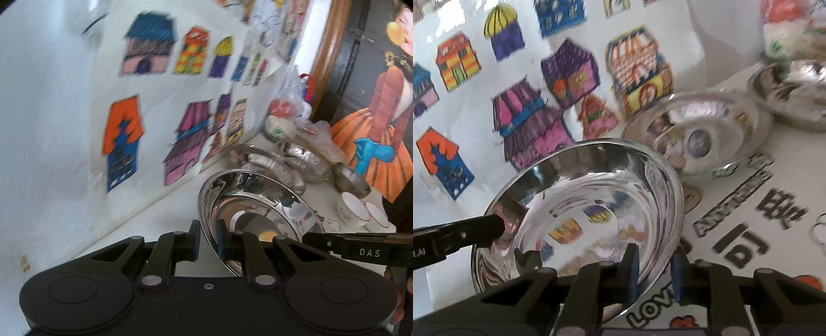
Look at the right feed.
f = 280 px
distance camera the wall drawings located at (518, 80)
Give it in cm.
26.6 centimeters

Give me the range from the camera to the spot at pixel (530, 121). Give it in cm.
29.0 centimeters

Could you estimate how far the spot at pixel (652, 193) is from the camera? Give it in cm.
18.7 centimeters

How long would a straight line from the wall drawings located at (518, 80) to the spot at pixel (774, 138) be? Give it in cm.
27.0 centimeters

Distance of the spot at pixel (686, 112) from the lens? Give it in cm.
33.3 centimeters

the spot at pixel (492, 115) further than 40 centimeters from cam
no

